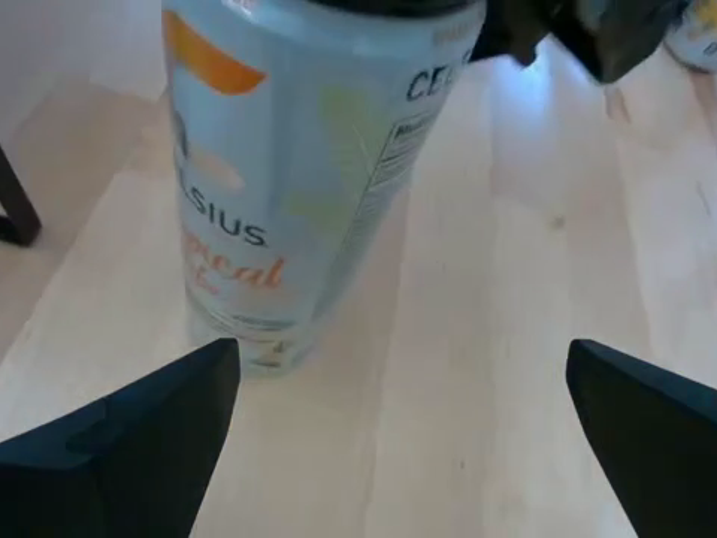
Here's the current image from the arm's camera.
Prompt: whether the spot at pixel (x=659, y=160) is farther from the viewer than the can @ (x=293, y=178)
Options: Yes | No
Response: Yes

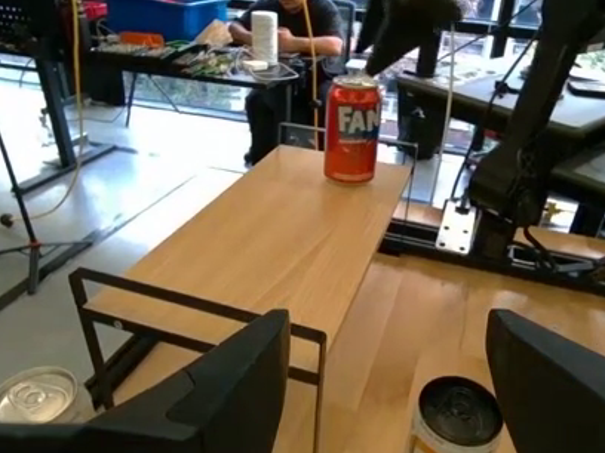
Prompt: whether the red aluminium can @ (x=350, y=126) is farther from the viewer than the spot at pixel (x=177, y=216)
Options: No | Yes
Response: No

